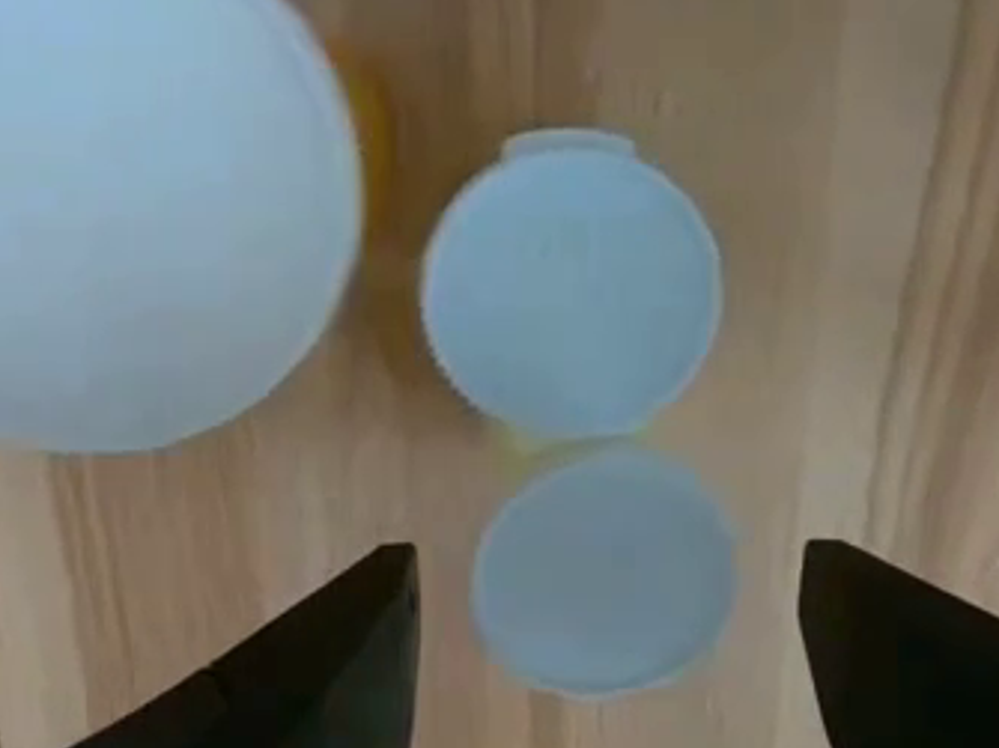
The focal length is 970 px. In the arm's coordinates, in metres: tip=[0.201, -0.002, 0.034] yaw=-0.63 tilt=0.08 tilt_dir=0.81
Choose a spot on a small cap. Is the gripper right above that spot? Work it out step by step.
Small cap: at (606, 552)
Where the gripper would land: (631, 579)
Error right in the picture ≈ -0.003 m
Error up in the picture ≈ 0.010 m
Picture right, in the arm's axes = (cos(yaw), sin(yaw)) = (cos(-0.63), sin(-0.63)) = (0.808, -0.589)
Picture up, in the arm's axes = (-sin(yaw), cos(yaw)) = (0.589, 0.808)
Move = error right * picture right + error up * picture up = -0.003 * (0.808, -0.589) + 0.010 * (0.589, 0.808) = (0.003, 0.010) m
Goal = tip + move = (0.201, -0.002) + (0.003, 0.010) = (0.204, 0.008) m
Length of the move = sqrt(0.003^2 + 0.010^2) = 0.010 m
Lined up (within 0.02 m)? 0.010 < 0.02, so yes
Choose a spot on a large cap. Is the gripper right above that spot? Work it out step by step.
Large cap: at (61, 144)
Where the gripper would land: (631, 579)
Error right in the picture ≈ -0.047 m
Error up in the picture ≈ 0.047 m
Picture right, in the arm's axes = (cos(yaw), sin(yaw)) = (cos(-0.63), sin(-0.63)) = (0.808, -0.589)
Picture up, in the arm's axes = (-sin(yaw), cos(yaw)) = (0.589, 0.808)
Move = error right * picture right + error up * picture up = -0.047 * (0.808, -0.589) + 0.047 * (0.589, 0.808) = (-0.010, 0.066) m
Goal = tip + move = (0.201, -0.002) + (-0.010, 0.066) = (0.191, 0.064) m
Length of the move = sqrt((-0.010)^2 + 0.066^2) = 0.067 m
Lined up (within 0.02 m)? 0.067 >= 0.02, so no
